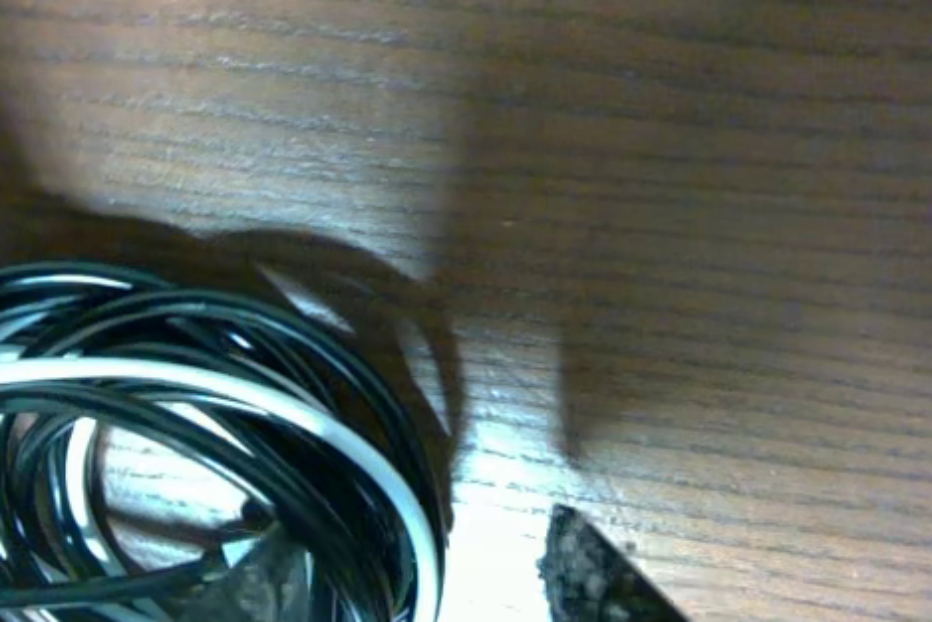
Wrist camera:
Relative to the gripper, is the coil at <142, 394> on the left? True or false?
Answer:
True.
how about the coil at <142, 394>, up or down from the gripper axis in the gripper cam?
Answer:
up
